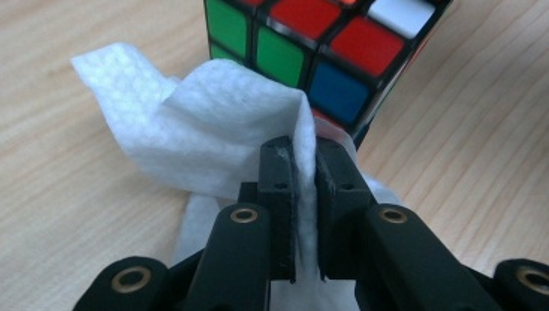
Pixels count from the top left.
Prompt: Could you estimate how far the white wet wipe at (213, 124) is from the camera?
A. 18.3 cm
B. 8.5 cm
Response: B.

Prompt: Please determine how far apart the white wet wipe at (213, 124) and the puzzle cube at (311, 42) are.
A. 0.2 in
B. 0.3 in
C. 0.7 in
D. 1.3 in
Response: D.

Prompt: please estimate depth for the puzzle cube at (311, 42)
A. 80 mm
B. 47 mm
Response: A.

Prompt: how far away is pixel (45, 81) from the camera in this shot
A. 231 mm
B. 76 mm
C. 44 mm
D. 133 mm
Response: D.

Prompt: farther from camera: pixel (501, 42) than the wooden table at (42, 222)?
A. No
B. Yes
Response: B.

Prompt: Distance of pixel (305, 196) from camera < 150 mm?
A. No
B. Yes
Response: B.

